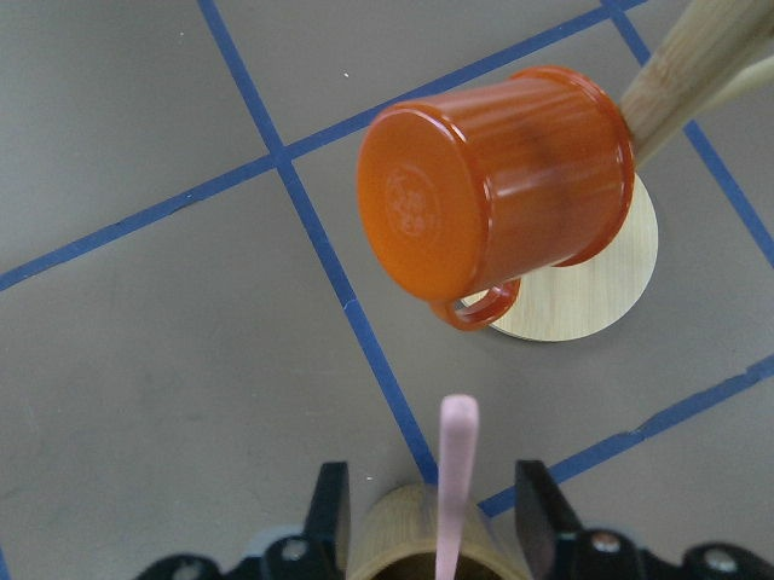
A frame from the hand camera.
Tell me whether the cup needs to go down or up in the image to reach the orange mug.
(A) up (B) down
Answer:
(A)
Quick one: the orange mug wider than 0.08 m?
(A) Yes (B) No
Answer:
(B)
